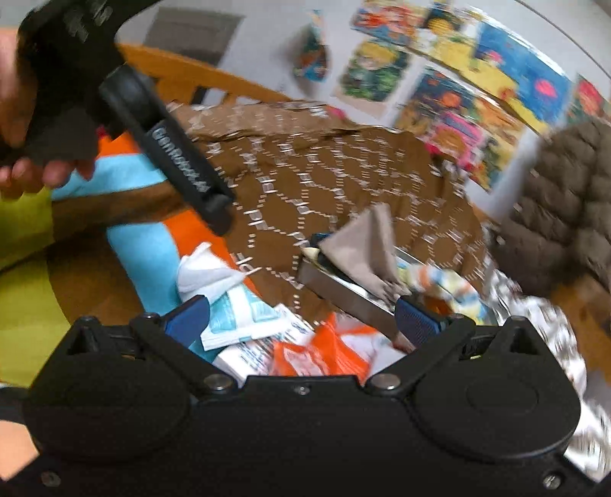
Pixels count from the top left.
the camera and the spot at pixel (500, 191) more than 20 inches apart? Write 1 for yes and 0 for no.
1

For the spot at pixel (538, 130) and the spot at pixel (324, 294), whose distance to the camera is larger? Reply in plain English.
The spot at pixel (538, 130), it's more distant.

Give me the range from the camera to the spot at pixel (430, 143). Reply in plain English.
I'd say 39.9 inches.

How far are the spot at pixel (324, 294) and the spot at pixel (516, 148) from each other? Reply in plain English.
Best guess: 41.9 inches.

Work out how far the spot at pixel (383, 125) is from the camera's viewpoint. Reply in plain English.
Around 41.9 inches.

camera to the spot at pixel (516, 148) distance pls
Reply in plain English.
About 34.6 inches from the camera.

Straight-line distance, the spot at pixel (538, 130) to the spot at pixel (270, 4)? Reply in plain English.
54.8 inches or so.

